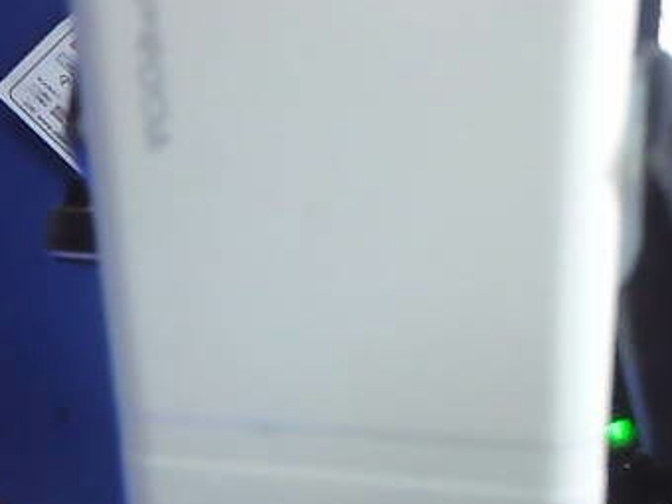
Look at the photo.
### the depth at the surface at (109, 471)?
66 centimeters

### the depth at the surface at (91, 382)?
63 centimeters

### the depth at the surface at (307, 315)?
7 centimeters

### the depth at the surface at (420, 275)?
7 centimeters

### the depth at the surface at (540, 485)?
7 centimeters

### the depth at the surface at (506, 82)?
7 centimeters

